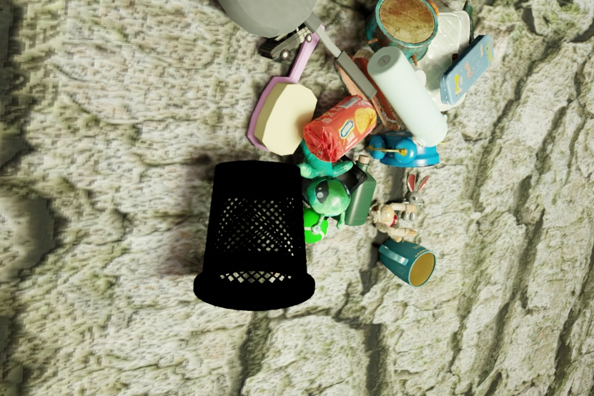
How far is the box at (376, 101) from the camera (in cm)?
119.2
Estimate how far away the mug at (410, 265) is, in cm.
138.8
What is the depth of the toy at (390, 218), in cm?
134.9
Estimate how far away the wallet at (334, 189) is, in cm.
118.3
